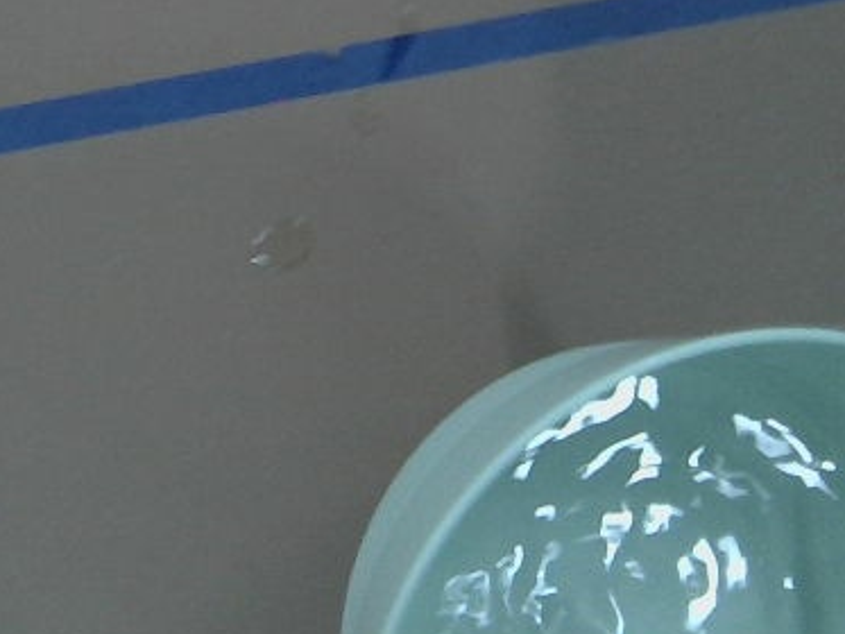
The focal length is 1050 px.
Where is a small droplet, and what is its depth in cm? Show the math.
Location: (284, 247)
Opposite edges: (252, 243), (313, 243)
Span in pixels = 313 - 252 = 61 px
True span ≈ 1.3 cm
Depth = focal length × true span / span in pixels = 1050 × 1.3 / 61 = 22.4 cm
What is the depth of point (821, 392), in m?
0.20
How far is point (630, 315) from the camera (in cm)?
23.3
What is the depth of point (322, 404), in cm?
23.3
